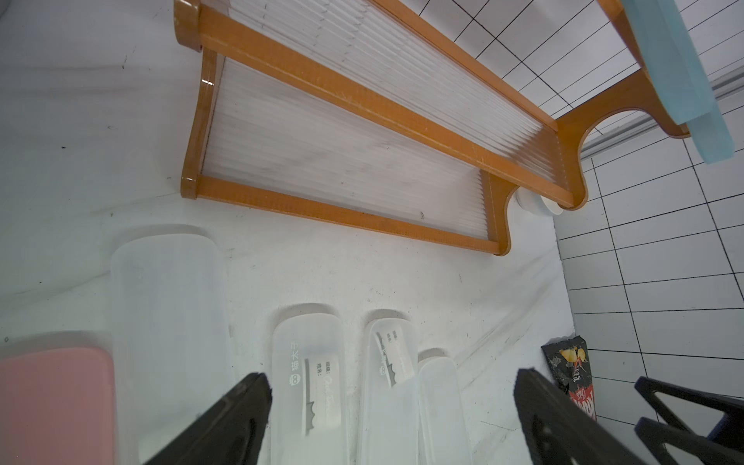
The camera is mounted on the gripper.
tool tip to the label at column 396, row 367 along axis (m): 0.16
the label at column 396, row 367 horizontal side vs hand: right
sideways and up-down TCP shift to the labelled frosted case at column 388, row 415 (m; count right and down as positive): [0.01, 0.24]
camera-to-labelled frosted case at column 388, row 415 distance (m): 0.32
